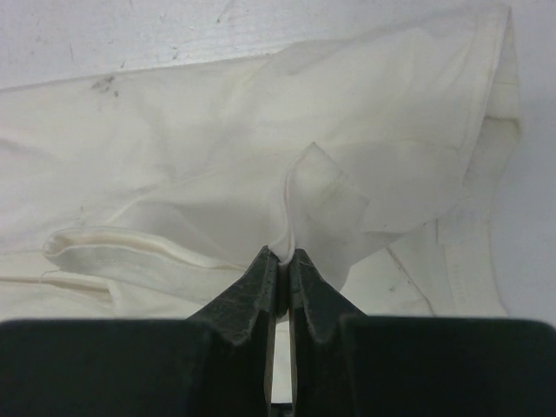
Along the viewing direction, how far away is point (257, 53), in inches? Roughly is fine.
Looks like 9 in.
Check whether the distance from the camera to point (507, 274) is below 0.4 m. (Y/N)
Y
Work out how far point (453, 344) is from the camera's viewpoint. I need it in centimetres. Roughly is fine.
About 3 cm.
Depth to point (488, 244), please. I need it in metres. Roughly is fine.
It's roughly 0.25 m from the lens.
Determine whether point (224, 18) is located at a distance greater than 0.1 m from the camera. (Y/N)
Y
